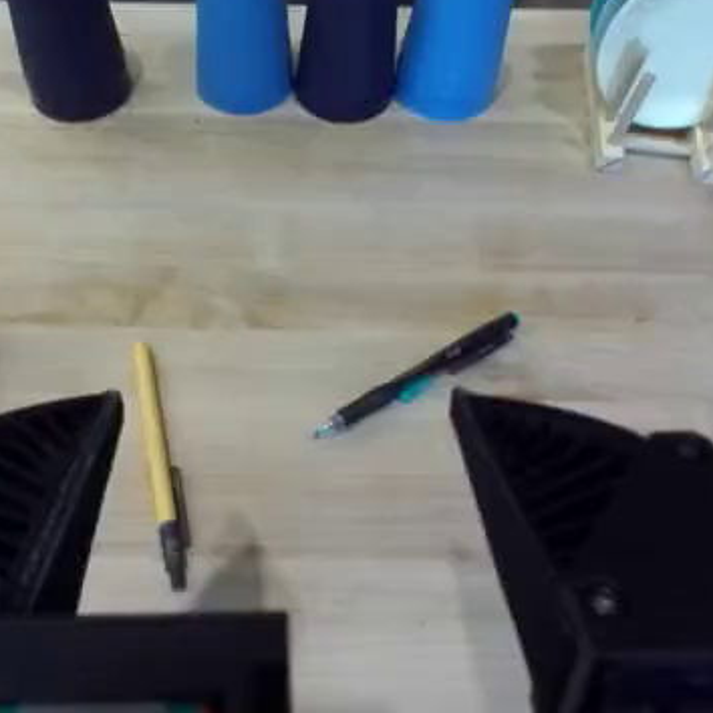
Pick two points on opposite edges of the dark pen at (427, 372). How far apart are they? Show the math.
True size ≈ 14.0 cm
Endpoints: (315, 435), (518, 322)
Size in pixels = √((518 - 315)² + (435 - 322)²) = 232 px
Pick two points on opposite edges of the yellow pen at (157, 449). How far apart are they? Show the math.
True size ≈ 14.2 cm
Endpoints: (138, 342), (183, 588)
Size in pixels = √((183 - 138)² + (588 - 342)²) = 250 px
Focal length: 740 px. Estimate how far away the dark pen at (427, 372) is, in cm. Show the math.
Depth = focal length · true size / size in pixels = 740 · 14.0 / 232 = 44.7 cm
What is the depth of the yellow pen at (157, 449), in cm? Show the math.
Depth = focal length · true size / size in pixels = 740 · 14.2 / 250 = 42.0 cm
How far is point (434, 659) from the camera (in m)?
0.354
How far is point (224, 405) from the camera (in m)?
0.420
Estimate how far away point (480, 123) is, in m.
0.537
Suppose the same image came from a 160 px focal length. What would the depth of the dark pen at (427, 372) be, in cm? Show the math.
Depth = focal length · true size / size in pixels = 160 · 14.0 / 232 = 9.7 cm
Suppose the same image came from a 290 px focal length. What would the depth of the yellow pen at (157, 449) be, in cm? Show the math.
Depth = focal length · true size / size in pixels = 290 · 14.2 / 250 = 16.5 cm
